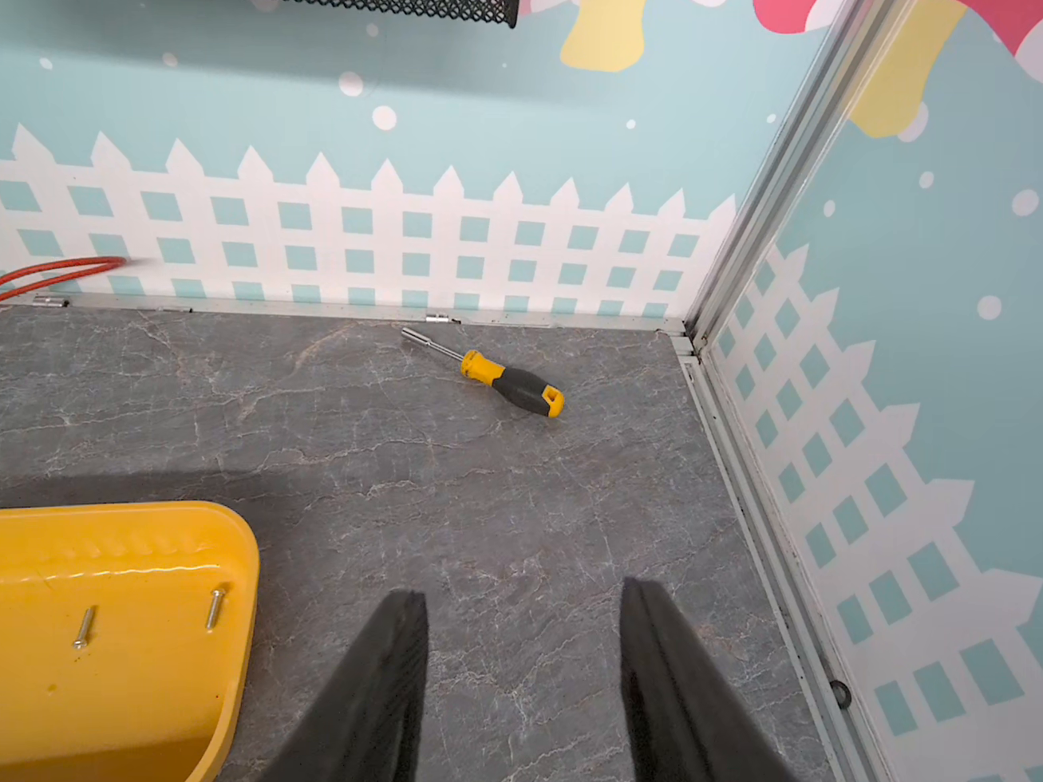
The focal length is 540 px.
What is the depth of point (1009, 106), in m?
0.358
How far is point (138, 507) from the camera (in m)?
0.359
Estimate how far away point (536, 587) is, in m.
0.432
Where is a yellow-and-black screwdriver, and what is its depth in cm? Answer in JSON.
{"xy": [522, 388], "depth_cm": 53.1}
